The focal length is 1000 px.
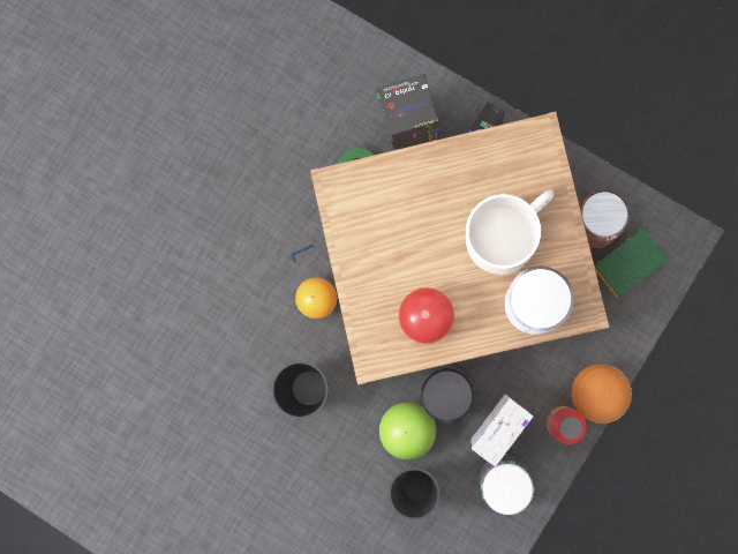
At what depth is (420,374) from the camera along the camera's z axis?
1477 millimetres

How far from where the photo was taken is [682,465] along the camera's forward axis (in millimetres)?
2244

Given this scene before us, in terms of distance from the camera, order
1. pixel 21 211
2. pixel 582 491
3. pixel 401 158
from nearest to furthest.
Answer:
pixel 401 158 < pixel 21 211 < pixel 582 491

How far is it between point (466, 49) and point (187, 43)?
98.3 cm

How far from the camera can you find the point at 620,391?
1375 millimetres

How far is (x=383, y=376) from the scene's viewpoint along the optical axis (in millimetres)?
1241

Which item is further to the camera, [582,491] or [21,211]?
[582,491]

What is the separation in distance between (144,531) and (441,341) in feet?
1.894

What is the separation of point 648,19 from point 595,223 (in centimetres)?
116.9

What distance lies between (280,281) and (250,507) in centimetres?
33.7

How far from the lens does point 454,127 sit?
4.931 ft

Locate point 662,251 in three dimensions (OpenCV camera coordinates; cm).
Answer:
(42.3, -3.7, 143.2)

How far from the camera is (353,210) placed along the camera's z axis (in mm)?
1263

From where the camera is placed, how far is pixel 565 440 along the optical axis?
1.360 metres

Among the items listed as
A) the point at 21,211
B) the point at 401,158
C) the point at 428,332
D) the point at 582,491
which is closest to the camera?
the point at 428,332

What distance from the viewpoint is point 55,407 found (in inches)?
60.11

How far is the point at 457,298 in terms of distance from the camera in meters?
1.240

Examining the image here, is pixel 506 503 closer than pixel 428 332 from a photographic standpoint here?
No

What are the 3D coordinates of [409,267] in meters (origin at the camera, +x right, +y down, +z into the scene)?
(0.051, -0.012, 1.250)

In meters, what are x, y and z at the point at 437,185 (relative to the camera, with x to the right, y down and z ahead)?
(0.086, -0.115, 1.255)

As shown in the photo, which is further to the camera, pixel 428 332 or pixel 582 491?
pixel 582 491

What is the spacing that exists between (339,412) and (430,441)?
0.500 feet

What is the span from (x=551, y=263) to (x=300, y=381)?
450 mm
